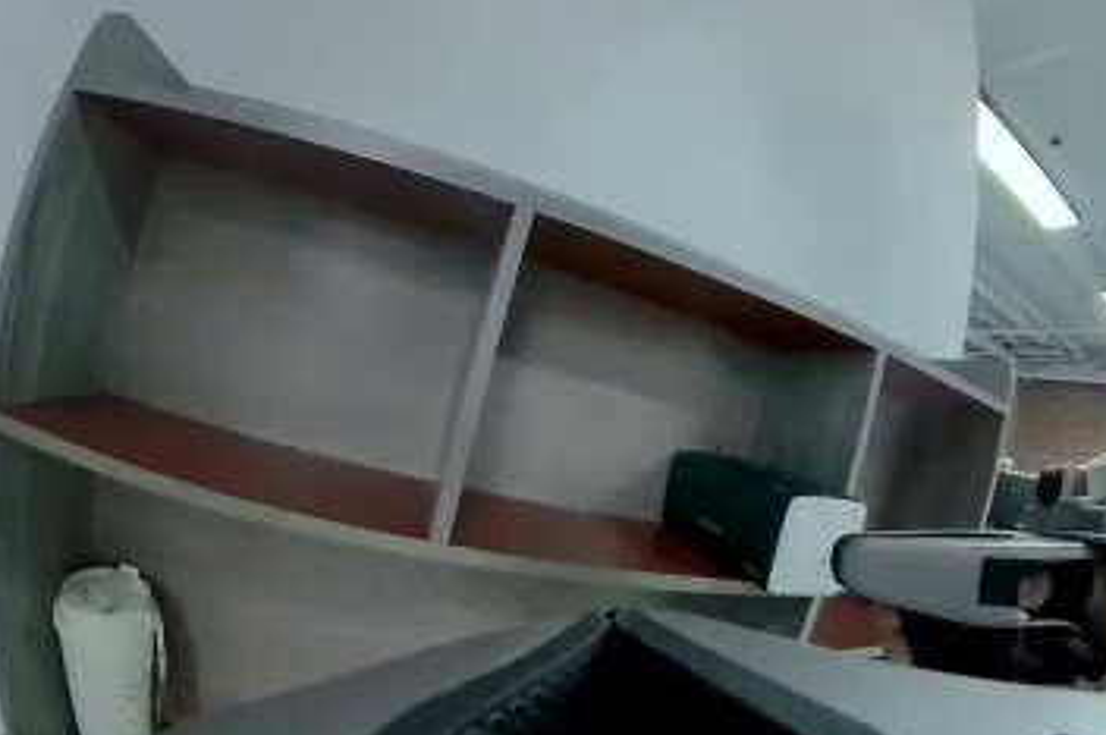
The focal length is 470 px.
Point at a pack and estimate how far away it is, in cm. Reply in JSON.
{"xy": [768, 519], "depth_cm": 32.1}
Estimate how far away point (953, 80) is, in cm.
58.9
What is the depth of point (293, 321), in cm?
34.1
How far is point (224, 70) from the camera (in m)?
0.29
